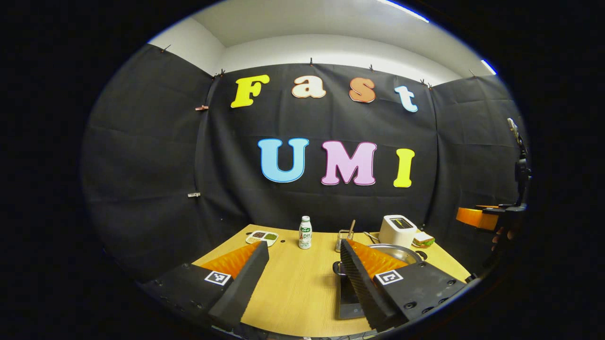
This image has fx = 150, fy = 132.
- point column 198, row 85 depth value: 0.83 m
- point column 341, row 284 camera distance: 0.38 m
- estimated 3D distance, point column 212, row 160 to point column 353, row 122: 1.06 m
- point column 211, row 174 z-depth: 1.00 m
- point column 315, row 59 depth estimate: 0.93 m
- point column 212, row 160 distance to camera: 1.00 m
